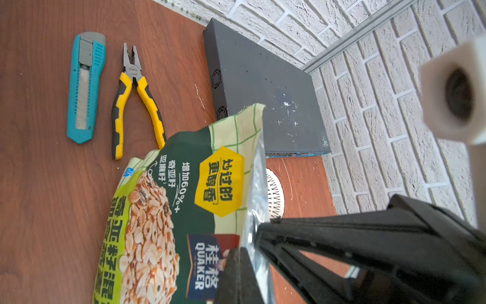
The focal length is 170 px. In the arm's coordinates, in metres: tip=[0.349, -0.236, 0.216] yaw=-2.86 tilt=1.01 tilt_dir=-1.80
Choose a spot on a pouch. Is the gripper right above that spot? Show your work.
Pouch: pixel (184, 210)
Going straight down, the gripper lands at: (216, 249)
Offset right in the picture ≈ -0.013 m
Offset up in the picture ≈ 0.024 m
Picture right, in the arm's axes = (cos(yaw), sin(yaw)) = (cos(-2.86), sin(-2.86)) = (-0.961, -0.278)
Picture up, in the arm's axes = (-sin(yaw), cos(yaw)) = (0.278, -0.961)
Move = offset right × picture right + offset up × picture up = -0.013 × (-0.961, -0.278) + 0.024 × (0.278, -0.961) = (0.019, -0.019) m
Goal = tip + move = (0.349, -0.236) + (0.019, -0.019) = (0.368, -0.255) m
Length of the move = √(0.019² + (-0.019)²) = 0.027 m
Lined up (within 0.02 m)? 0.027 ≥ 0.02, so no
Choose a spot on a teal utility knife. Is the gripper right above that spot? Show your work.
Teal utility knife: pixel (85, 87)
Going straight down, the gripper lands at: (216, 249)
Offset right in the picture ≈ -0.117 m
Offset up in the picture ≈ 0.180 m
Picture right, in the arm's axes = (cos(yaw), sin(yaw)) = (cos(-2.86), sin(-2.86)) = (-0.961, -0.278)
Picture up, in the arm's axes = (-sin(yaw), cos(yaw)) = (0.278, -0.961)
Move = offset right × picture right + offset up × picture up = -0.117 × (-0.961, -0.278) + 0.180 × (0.278, -0.961) = (0.162, -0.140) m
Goal = tip + move = (0.349, -0.236) + (0.162, -0.140) = (0.511, -0.376) m
Length of the move = √(0.162² + (-0.140)²) = 0.214 m
Lined up (within 0.02 m)? 0.214 ≥ 0.02, so no
